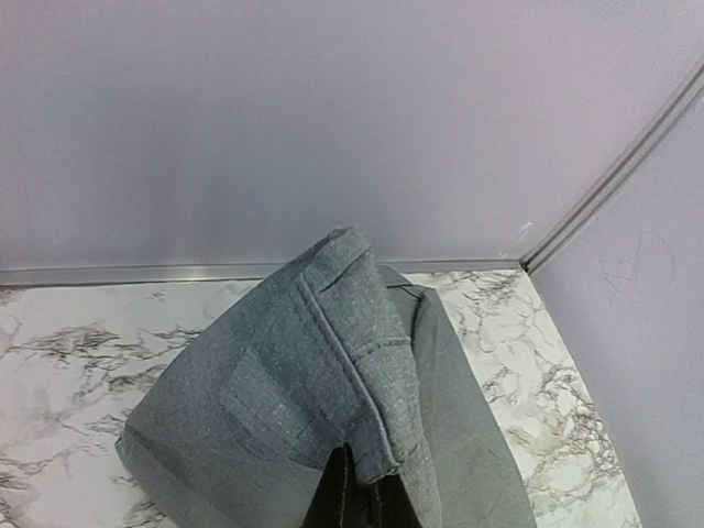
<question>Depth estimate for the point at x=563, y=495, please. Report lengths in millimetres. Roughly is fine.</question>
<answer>around 398 millimeters</answer>
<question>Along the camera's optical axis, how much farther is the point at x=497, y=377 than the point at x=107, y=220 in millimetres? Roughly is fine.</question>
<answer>around 164 millimeters</answer>
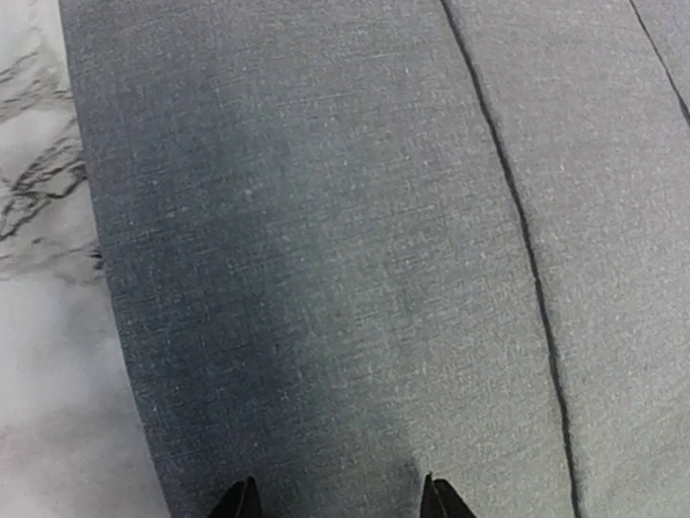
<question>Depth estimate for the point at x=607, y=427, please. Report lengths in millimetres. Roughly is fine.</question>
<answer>around 117 millimeters</answer>
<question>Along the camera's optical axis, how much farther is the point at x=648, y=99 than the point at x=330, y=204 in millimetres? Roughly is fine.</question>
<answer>around 32 millimeters</answer>
